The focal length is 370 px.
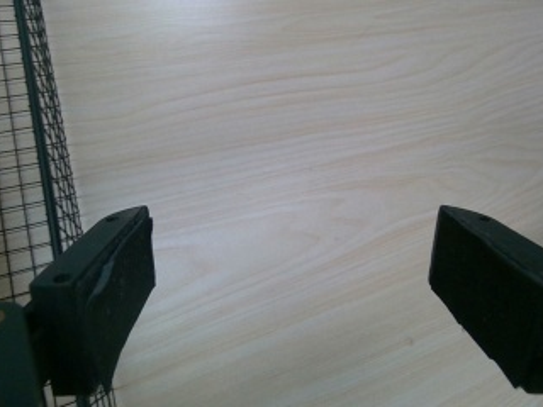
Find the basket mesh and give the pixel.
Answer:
(33, 160)

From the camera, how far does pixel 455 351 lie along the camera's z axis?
0.262 meters

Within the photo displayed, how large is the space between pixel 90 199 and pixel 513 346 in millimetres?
228

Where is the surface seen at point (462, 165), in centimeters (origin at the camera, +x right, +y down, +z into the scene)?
(16.3, -3.3, 32.1)

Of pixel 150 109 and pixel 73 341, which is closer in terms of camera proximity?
pixel 73 341

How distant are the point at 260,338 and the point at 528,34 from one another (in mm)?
429

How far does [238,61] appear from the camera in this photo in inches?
11.62

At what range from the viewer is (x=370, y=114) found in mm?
312

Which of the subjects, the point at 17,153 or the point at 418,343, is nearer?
the point at 17,153

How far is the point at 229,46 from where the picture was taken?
0.298 meters

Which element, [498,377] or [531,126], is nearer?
[498,377]

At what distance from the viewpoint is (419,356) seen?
253mm

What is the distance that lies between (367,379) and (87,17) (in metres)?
0.327

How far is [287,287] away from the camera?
245 mm

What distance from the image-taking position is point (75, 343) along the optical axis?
0.065 m

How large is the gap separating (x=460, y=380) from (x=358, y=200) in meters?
0.141

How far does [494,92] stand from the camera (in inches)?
14.26

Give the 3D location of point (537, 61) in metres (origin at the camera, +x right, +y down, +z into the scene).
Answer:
(0.278, -0.149, 0.396)
